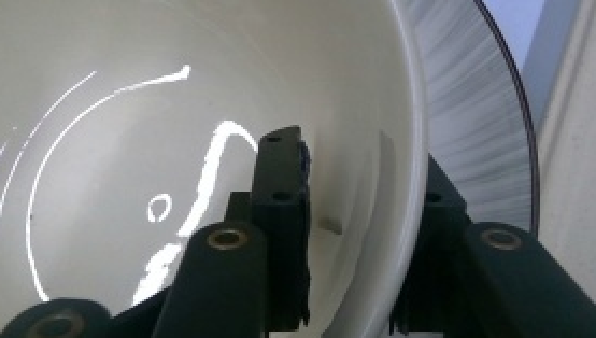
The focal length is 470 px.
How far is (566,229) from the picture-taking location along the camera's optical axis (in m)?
0.12

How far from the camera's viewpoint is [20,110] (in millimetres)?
140

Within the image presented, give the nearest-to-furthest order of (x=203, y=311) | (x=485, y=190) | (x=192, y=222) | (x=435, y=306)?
1. (x=203, y=311)
2. (x=435, y=306)
3. (x=485, y=190)
4. (x=192, y=222)

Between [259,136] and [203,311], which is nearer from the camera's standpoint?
[203,311]

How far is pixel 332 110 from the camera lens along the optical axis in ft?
0.36

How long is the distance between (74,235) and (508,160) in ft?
0.38

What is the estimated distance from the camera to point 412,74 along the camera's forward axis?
0.07 m

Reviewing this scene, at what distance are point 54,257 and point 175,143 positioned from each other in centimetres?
4.6

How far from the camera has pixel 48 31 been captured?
0.459 ft

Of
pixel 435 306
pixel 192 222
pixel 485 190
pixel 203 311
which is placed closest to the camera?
pixel 203 311

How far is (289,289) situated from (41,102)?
0.351 ft

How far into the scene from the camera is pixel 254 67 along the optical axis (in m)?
0.13

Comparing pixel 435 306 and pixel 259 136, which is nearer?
pixel 435 306

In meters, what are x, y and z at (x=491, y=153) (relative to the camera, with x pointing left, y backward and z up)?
(-0.045, -0.109, 0.003)

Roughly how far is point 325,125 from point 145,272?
63mm

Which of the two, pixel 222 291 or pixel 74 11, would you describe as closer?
pixel 222 291

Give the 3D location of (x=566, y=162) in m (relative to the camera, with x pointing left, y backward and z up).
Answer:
(-0.075, -0.129, 0.002)

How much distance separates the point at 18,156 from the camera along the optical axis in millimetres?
138

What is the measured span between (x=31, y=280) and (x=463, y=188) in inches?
4.61

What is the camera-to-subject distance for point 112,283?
0.13 m

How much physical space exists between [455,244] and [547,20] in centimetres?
10.2

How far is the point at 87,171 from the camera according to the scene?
137 millimetres

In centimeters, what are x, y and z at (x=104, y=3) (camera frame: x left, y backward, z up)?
(5.8, -14.1, 4.9)
